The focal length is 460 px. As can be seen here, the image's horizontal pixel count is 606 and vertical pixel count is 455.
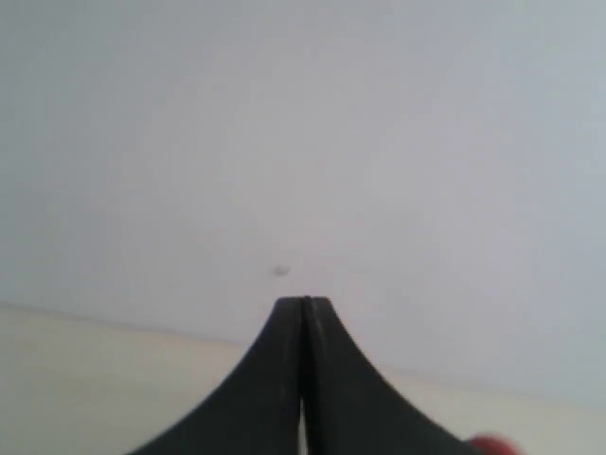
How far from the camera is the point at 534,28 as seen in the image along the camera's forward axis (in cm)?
63.2

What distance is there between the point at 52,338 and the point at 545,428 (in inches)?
27.61

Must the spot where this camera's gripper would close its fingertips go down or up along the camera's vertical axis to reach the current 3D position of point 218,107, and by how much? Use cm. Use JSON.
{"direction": "up", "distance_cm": 16.2}

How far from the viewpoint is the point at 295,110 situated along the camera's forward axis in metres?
0.629

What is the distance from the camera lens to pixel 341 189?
67.0 cm

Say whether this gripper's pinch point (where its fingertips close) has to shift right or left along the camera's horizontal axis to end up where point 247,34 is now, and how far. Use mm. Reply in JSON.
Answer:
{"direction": "left", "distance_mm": 69}

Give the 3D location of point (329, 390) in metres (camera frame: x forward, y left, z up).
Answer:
(0.076, -0.004, -0.030)

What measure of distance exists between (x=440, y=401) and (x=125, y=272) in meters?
0.498

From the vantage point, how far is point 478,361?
769mm

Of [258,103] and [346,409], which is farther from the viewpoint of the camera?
[258,103]

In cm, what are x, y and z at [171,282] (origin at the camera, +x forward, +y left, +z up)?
(67.7, 18.8, -10.9)

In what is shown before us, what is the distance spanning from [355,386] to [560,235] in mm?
761

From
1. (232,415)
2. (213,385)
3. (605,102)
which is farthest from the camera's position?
(605,102)

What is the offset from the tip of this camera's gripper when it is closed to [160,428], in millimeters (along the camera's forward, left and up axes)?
(370, 148, -200)

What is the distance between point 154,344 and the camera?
0.648 meters

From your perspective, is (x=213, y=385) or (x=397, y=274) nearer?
(x=213, y=385)

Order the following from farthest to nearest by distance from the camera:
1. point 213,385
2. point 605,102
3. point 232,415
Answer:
point 605,102, point 213,385, point 232,415

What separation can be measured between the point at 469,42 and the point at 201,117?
0.369 metres

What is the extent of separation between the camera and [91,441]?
448 mm

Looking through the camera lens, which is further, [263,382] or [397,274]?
[397,274]

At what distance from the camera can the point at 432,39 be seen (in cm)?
61.7

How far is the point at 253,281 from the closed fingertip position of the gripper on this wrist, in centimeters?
58.5

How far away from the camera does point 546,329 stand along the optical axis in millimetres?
770

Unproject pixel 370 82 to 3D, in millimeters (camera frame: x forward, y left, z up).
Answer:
(627, -93, 166)

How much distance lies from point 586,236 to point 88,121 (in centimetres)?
74.7

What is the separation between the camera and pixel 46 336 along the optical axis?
60.0cm

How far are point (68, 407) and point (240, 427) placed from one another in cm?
51.2
